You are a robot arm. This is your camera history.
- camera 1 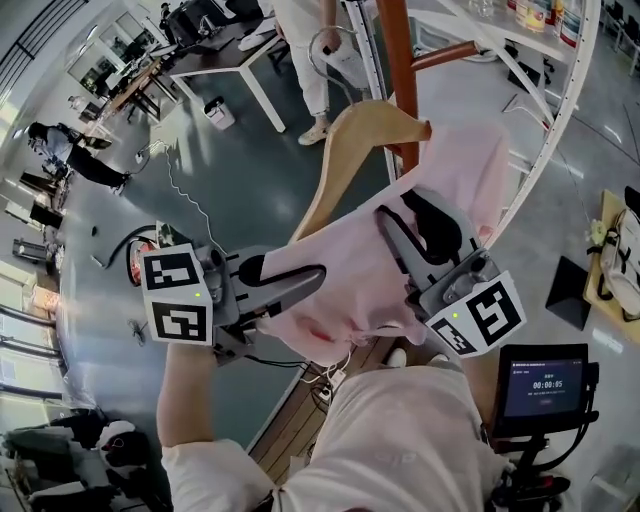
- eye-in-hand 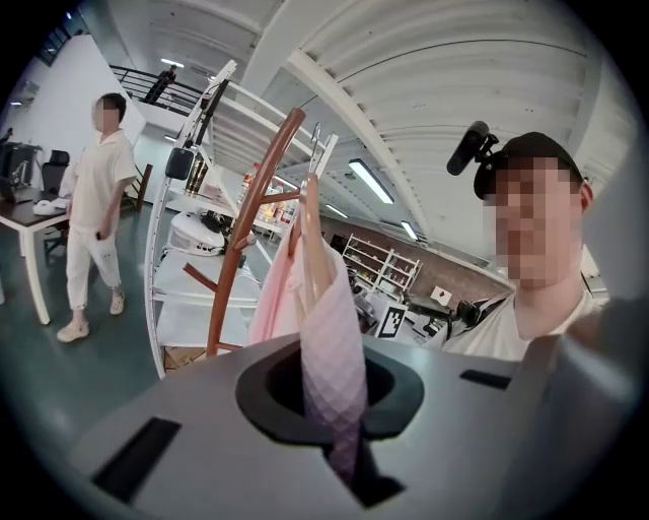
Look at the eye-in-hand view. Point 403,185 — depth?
It's 2.16 metres away.

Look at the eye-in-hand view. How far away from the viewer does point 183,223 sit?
0.80 metres or so.

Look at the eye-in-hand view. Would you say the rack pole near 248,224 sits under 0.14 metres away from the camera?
no

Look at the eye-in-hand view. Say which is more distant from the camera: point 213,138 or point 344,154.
Looks like point 344,154.

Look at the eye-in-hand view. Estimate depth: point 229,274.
Maybe 0.29 metres.

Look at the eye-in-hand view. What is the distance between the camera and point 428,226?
Depth: 3.60 metres.

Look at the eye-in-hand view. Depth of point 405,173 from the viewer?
Around 2.03 metres.

